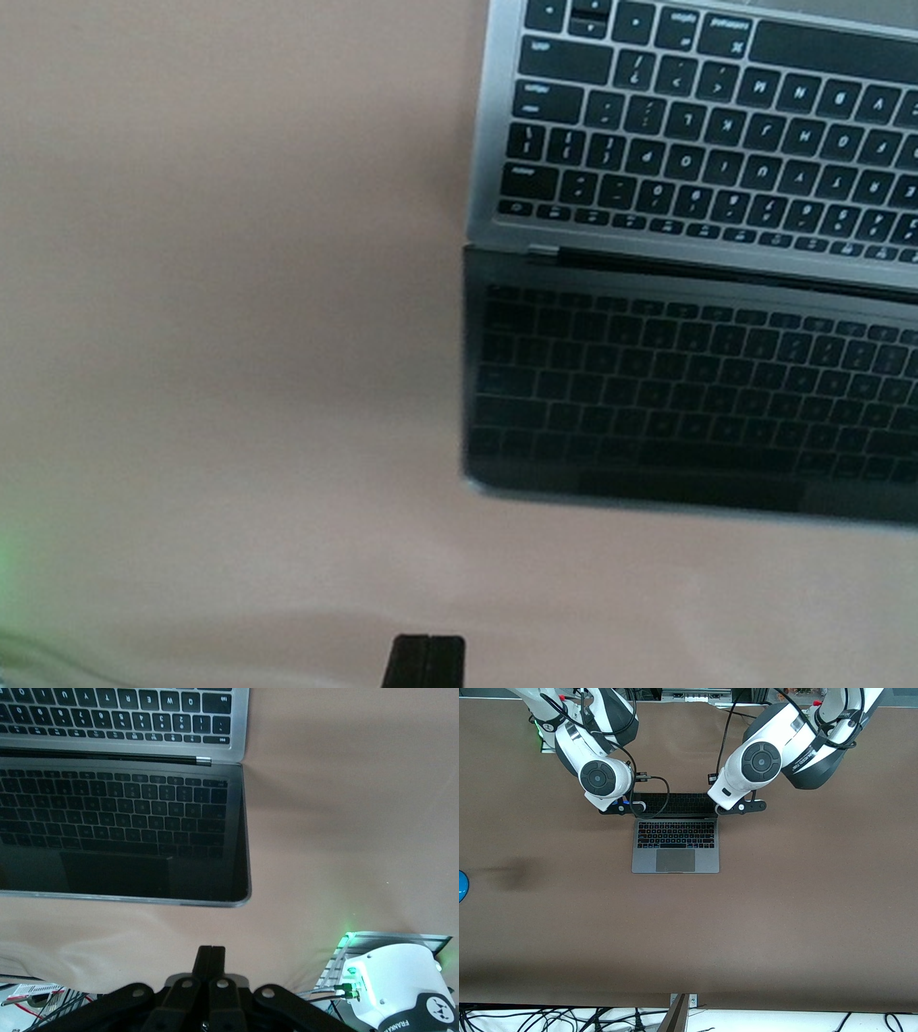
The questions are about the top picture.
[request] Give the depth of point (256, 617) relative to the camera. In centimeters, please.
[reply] 52.1 centimeters
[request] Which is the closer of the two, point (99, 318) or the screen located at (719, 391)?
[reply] The screen located at (719, 391)
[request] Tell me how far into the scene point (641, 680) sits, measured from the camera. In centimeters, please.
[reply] 55.5 centimeters
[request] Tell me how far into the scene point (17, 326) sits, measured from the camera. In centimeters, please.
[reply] 40.8 centimeters
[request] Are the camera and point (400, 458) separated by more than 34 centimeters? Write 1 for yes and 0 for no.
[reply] 1
